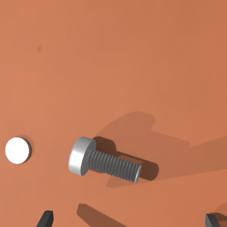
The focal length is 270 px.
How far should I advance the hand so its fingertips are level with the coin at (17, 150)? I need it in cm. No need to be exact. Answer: 3 centimetres more.
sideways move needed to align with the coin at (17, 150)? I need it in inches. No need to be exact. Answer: Estimate: 3 inches to the left.
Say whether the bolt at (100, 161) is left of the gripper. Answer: Yes.
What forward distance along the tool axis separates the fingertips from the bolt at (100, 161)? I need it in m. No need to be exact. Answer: 0.01 metres or so.
